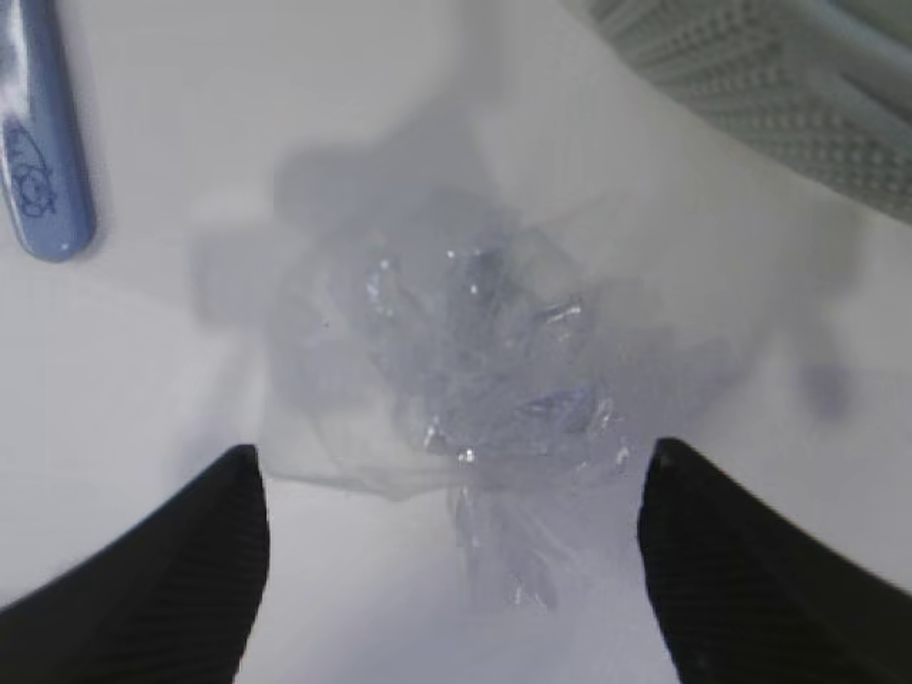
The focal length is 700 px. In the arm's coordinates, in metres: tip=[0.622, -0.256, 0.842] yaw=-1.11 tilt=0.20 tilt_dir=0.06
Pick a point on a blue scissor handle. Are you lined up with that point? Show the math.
Blue scissor handle: pixel (36, 128)
Where the gripper would land: (432, 374)
Gap right in the image ≈ -0.082 m
Gap up in the image ≈ 0.056 m
Image right, in the arm's axes = (cos(yaw), sin(yaw)) = (cos(-1.11), sin(-1.11)) = (0.445, -0.896)
Image up, in the arm's axes = (-sin(yaw), cos(yaw)) = (0.896, 0.445)
Move = gap right × image right + gap up × image up = -0.082 × (0.445, -0.896) + 0.056 × (0.896, 0.445) = (0.014, 0.098) m
Target = tip + move = (0.622, -0.256) + (0.014, 0.098) = (0.636, -0.158) m
Length of the move = √(0.014² + 0.098²) = 0.099 m
Lined up (within 0.02 m)? 0.099 ≥ 0.02, so no
